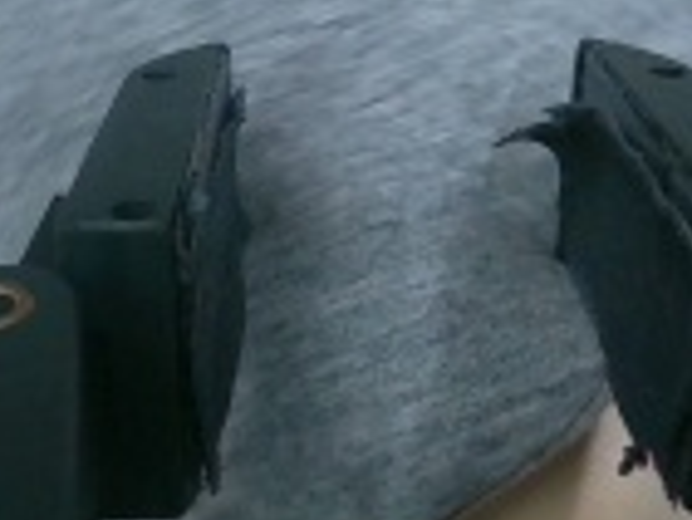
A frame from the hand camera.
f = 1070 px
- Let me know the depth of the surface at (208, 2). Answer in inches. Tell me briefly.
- 4.6 inches, roughly.
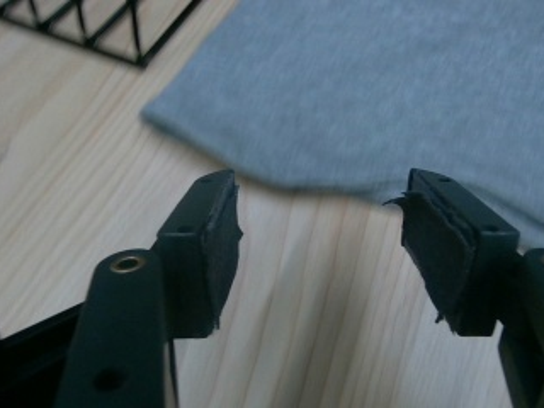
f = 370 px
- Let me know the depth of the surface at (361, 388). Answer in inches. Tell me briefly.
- 4.6 inches, roughly.
